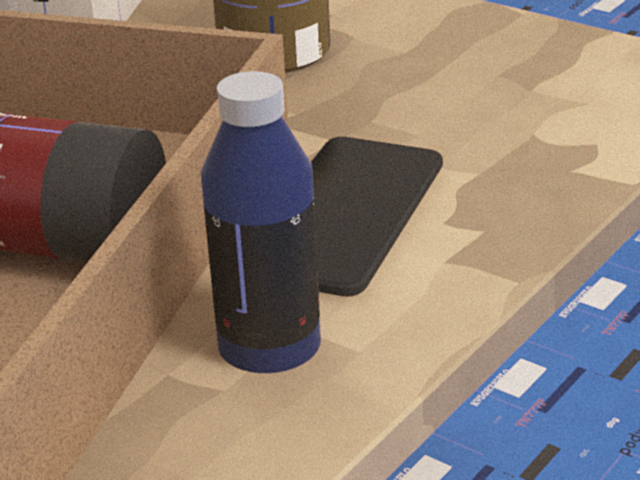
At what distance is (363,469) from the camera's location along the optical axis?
0.646 metres

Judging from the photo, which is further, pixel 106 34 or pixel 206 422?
pixel 106 34

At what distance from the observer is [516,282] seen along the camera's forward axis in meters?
0.754

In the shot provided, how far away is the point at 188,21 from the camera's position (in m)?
1.068

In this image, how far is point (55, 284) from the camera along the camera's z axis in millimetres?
765

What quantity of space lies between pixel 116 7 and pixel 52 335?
493 millimetres

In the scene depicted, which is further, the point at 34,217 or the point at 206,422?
the point at 34,217

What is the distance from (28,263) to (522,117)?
1.098 feet

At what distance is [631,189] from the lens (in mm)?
831

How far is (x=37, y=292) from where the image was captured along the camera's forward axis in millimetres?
760

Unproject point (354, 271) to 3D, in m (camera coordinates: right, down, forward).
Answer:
(0.019, 0.017, 0.754)

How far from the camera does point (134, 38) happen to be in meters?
0.880

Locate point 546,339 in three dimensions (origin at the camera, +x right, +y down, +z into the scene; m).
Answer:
(0.280, 0.123, 1.734)

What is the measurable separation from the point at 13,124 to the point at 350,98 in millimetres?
265

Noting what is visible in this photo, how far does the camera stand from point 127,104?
908 millimetres

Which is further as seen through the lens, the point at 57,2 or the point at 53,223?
the point at 57,2

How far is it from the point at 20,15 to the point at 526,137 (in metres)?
0.332
